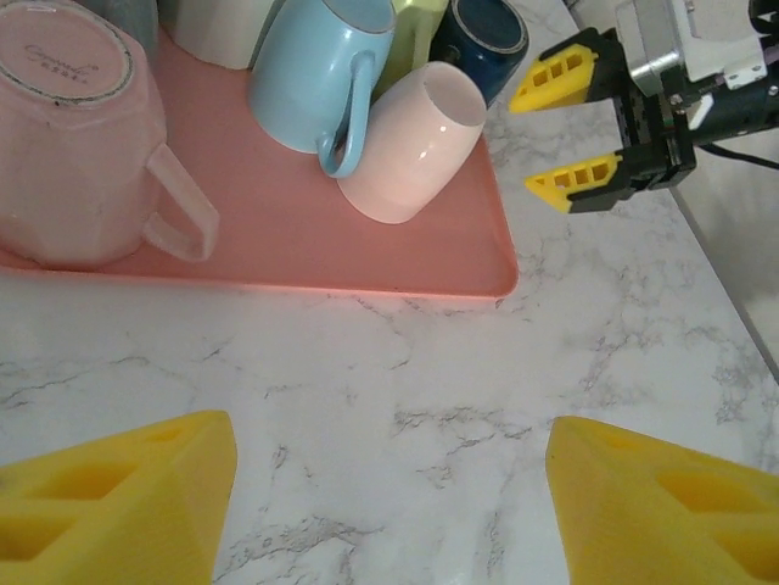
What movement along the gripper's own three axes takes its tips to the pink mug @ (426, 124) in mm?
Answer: 18 mm to the right, 17 mm up and 234 mm forward to get there.
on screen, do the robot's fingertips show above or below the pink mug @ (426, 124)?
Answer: The robot's fingertips appear below the pink mug @ (426, 124) in the image.
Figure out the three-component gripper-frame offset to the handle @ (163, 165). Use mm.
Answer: Roughly 105 mm to the left, 17 mm up and 144 mm forward.
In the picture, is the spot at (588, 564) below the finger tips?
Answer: Yes.
